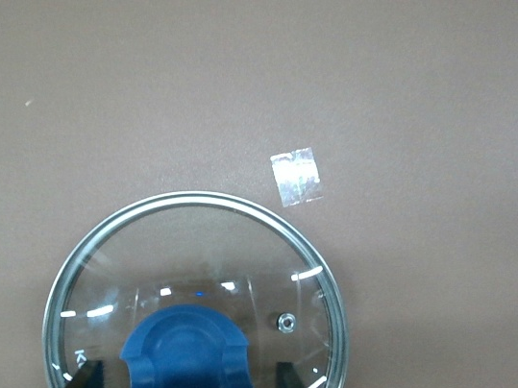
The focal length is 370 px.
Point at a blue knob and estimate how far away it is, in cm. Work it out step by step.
Position in the image: (186, 351)
Opposite edges: (129, 380), (249, 367)
Span in pixels = √((249 − 129)² + (380 − 367)²) = 121 px
Physical span ≈ 5.0 cm
Distance = focal length × physical span / span in pixels = 370 × 5.0 / 121 = 15.3 cm
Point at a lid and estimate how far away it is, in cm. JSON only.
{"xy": [192, 226], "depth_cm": 20.5}
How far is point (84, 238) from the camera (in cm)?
20.4
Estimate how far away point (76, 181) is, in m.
0.207
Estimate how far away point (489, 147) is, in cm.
20.4
